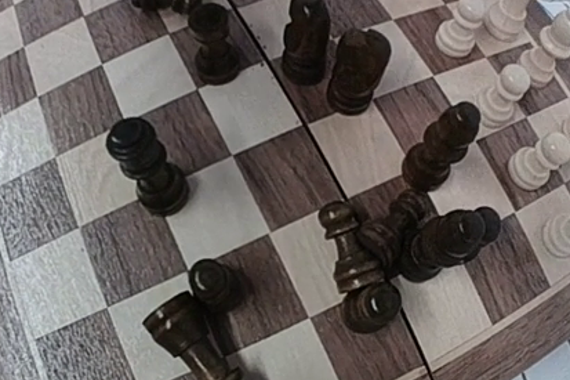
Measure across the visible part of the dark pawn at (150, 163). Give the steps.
True span ≈ 1.2 cm
Edge pixels: (129, 177), (166, 155)
Apparent span = sqrt((166 - 129)^2 + (177 - 155)^2) = 43 px
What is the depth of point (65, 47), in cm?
18.1
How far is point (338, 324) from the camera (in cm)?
14.6
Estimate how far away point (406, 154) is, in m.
0.157
